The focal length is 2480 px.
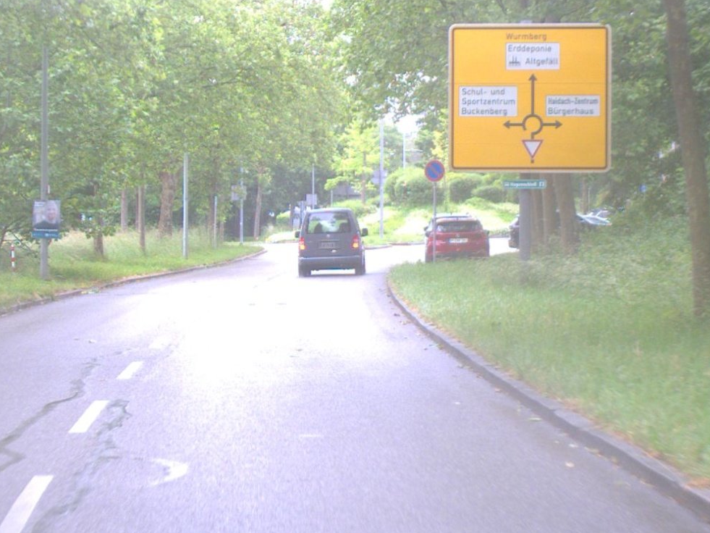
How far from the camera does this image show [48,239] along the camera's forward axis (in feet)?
204

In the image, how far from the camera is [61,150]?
62.8 m

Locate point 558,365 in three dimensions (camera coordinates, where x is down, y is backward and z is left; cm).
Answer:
(90, -2285, -187)

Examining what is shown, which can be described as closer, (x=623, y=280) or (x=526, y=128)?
(x=623, y=280)

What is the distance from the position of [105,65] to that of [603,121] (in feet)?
48.0

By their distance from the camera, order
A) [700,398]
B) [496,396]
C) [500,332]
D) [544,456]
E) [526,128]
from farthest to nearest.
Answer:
[526,128], [500,332], [496,396], [700,398], [544,456]

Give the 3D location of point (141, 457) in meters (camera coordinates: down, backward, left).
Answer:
(1.22, -15.96, 1.37)

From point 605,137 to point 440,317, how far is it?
24.6 feet

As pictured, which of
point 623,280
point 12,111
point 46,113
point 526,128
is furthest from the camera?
point 46,113

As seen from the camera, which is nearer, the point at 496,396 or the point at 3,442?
the point at 3,442

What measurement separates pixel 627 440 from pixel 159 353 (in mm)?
12182

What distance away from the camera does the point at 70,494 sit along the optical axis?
13.9m

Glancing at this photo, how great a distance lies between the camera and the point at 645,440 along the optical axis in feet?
54.5

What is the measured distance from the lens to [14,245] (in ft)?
202

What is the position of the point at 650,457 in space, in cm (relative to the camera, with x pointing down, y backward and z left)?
(119, -1569, -186)

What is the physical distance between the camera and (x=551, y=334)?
2815 cm

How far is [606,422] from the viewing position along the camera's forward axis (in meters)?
18.0

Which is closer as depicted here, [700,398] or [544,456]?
[544,456]

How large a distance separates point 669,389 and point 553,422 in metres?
0.98

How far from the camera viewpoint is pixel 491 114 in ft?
140

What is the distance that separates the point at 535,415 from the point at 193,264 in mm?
59538

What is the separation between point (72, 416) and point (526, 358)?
254 inches

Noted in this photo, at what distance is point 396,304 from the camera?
4266cm
